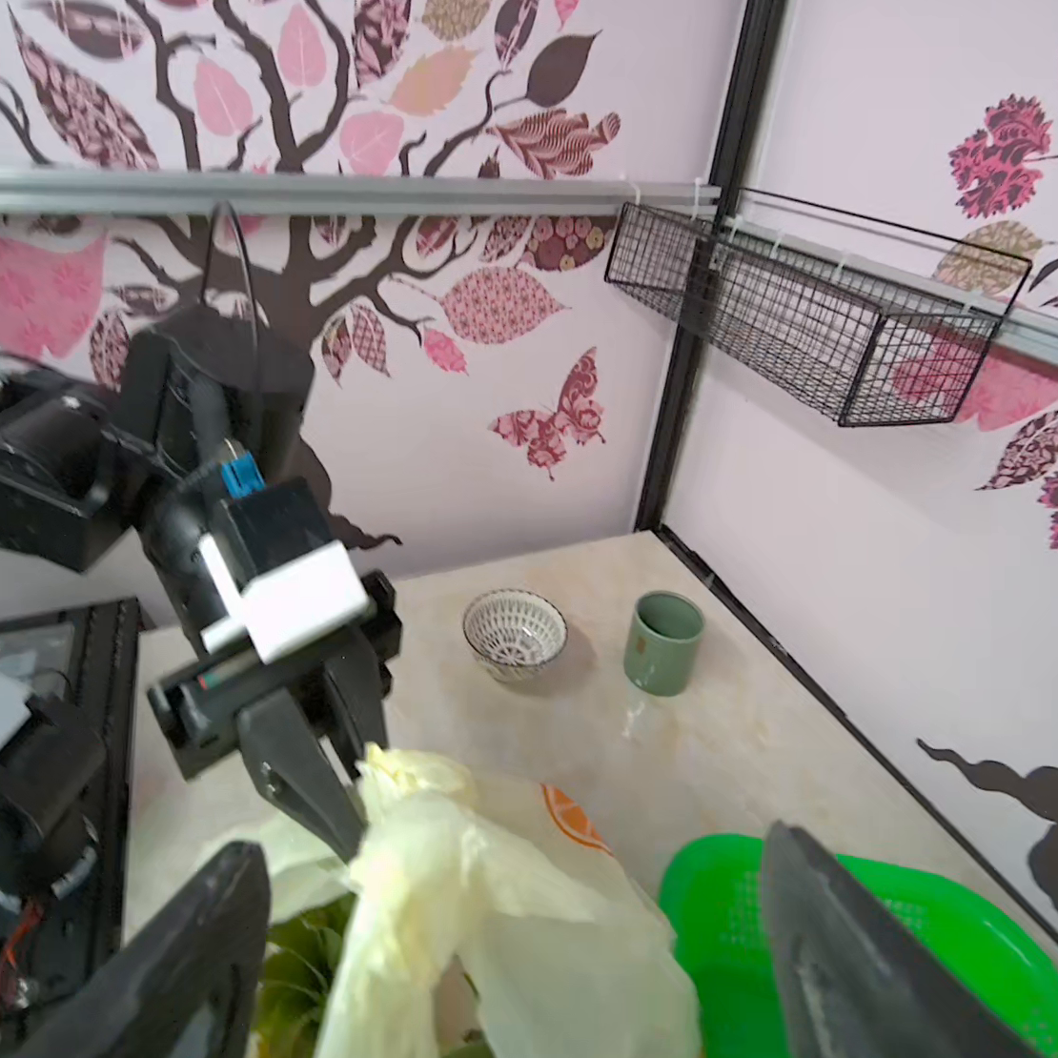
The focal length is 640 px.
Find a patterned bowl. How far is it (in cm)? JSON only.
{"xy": [517, 633], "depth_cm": 74.8}
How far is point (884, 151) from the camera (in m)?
0.619
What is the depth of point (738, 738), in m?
0.686
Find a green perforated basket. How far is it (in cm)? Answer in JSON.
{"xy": [962, 926], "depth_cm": 46.0}
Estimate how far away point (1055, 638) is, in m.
0.555
